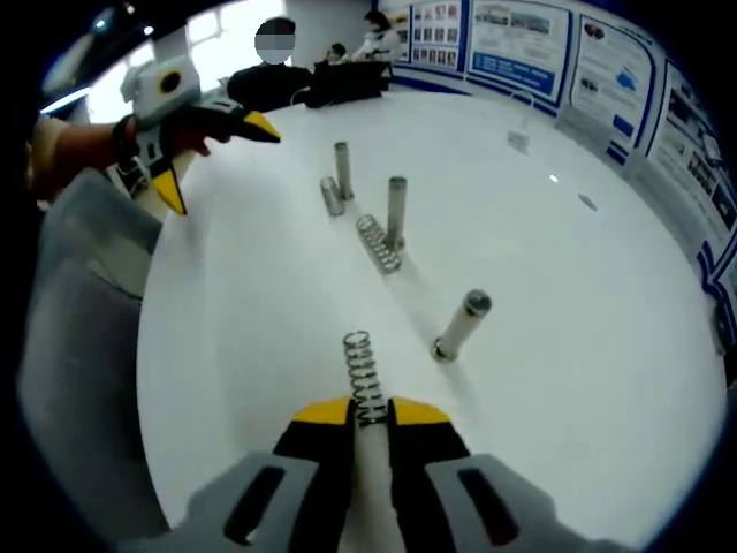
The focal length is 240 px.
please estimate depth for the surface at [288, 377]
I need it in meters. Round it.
Maybe 0.13 meters.
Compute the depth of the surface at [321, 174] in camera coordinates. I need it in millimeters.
It's roughly 258 millimeters from the lens.
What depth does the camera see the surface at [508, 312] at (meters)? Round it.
The surface at [508, 312] sits about 0.15 meters away.
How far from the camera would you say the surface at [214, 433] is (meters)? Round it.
I'd estimate 0.10 meters.
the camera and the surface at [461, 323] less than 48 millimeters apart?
No
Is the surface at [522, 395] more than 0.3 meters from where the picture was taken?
No
